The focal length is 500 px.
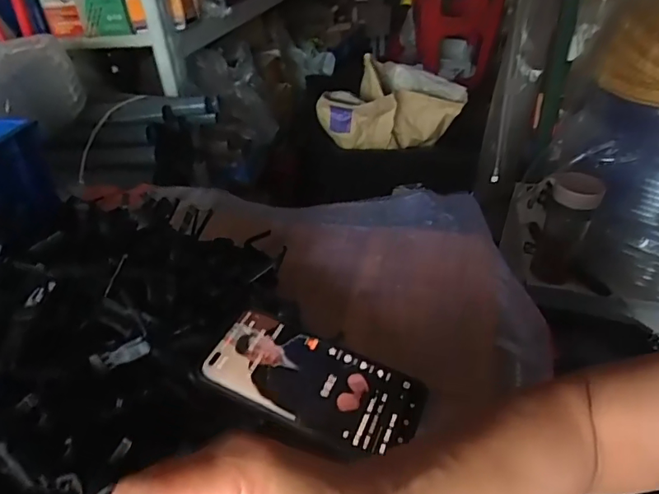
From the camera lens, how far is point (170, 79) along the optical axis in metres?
1.03

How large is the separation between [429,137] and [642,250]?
0.60 meters

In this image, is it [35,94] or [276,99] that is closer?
[35,94]

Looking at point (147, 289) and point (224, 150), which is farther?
point (224, 150)

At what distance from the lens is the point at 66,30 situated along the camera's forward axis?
1.09m

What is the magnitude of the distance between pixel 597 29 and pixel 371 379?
0.82m

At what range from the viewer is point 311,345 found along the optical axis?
15.94 inches

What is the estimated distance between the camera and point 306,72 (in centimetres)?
166.9

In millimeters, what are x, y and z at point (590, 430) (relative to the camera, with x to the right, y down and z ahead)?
(160, 112, 309)

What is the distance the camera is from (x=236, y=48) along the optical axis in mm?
1251

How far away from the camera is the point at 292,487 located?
0.20 m

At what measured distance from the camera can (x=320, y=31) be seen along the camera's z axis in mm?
2032

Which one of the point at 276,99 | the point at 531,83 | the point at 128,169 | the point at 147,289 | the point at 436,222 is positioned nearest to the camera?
the point at 147,289

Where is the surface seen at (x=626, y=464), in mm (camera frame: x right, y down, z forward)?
(183, 134, 310)

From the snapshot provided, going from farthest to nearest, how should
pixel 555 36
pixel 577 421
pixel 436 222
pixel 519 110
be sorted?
pixel 519 110 > pixel 555 36 > pixel 436 222 > pixel 577 421

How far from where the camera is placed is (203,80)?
112.5 centimetres

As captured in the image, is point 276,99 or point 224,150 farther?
point 276,99

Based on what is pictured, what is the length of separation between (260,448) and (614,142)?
0.77m

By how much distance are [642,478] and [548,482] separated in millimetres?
70

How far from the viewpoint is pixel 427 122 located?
123.3cm

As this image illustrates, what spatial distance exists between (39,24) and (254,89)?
0.48 m

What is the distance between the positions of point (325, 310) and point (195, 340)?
136 mm

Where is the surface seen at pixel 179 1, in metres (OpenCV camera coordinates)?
(-0.287, -0.470, 0.964)
